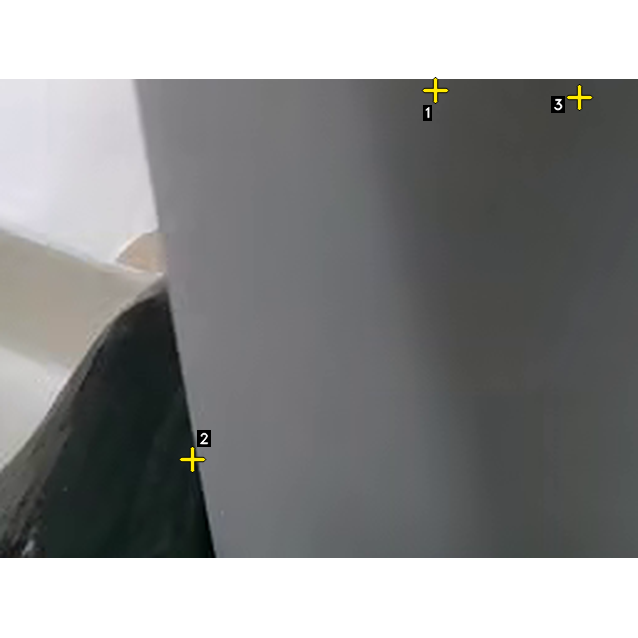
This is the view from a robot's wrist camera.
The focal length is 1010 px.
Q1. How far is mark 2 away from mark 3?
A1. 3.2 centimetres

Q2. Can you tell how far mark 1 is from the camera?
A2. 5.0 centimetres

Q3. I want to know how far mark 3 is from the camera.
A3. 4.9 centimetres

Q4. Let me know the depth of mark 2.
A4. 6.3 centimetres

